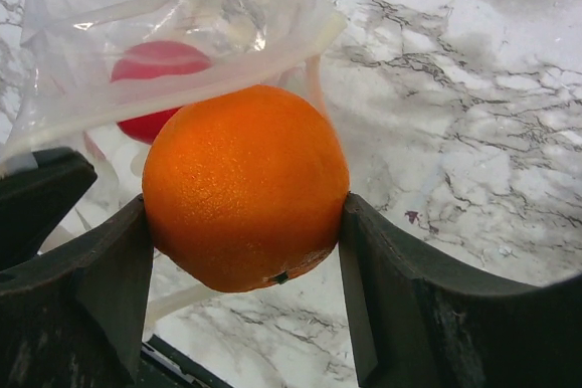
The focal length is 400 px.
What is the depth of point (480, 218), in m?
0.263
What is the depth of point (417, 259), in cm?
8.3
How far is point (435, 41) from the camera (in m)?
0.261
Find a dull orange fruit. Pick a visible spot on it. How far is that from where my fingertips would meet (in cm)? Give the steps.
Where the fingertips would meet: pixel (256, 204), depth ≈ 14.9 cm
Dull orange fruit: pixel (246, 174), depth ≈ 11.5 cm
Forward = object depth - fingertip depth = 11.5 - 14.9 = -3.4 cm
Right of the fingertips ≈ -0.1 cm
Down from the fingertips ≈ -1.3 cm
Straight-line distance = √(forward² + right² + down²) = √((-3.4)² + (-0.1)² + (-1.3)²) = 3.6 cm
